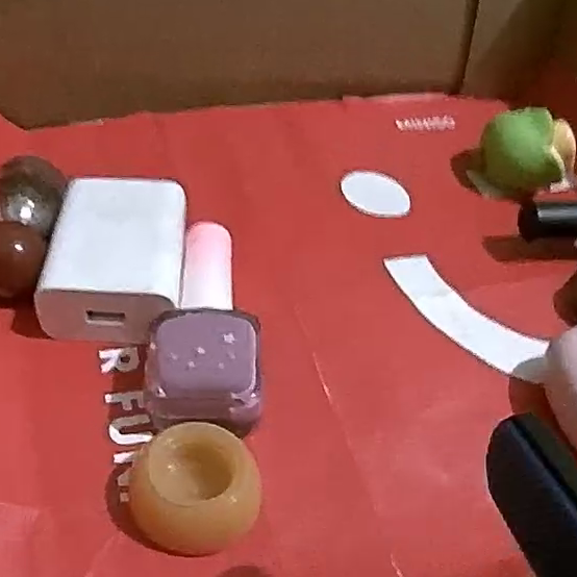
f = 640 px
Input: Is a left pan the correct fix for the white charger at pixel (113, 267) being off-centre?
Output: Yes.
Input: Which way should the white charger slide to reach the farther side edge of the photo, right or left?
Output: Right.
